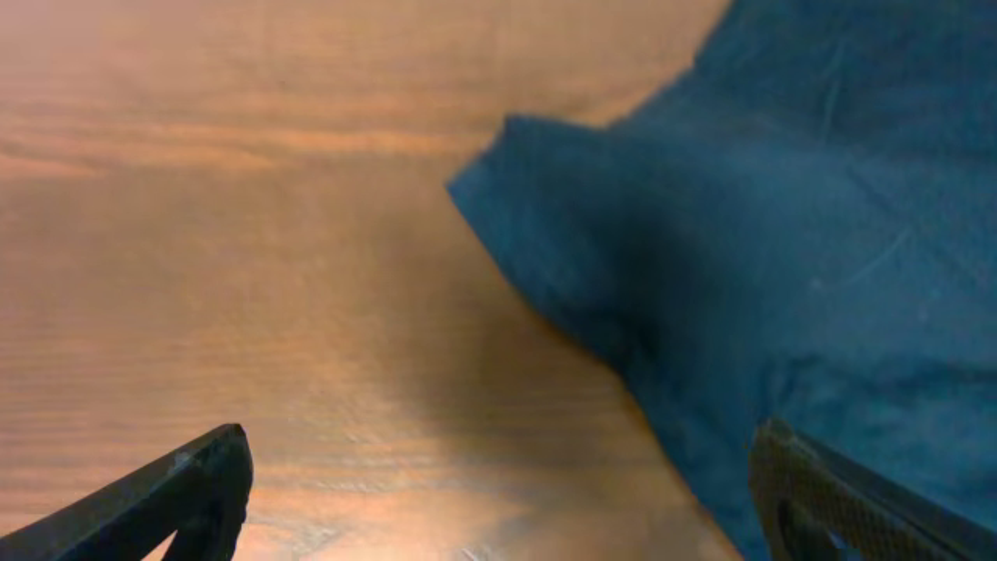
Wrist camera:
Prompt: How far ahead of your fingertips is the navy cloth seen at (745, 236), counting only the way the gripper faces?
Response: 14.8 cm

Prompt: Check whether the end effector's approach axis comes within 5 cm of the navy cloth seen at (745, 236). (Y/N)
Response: N

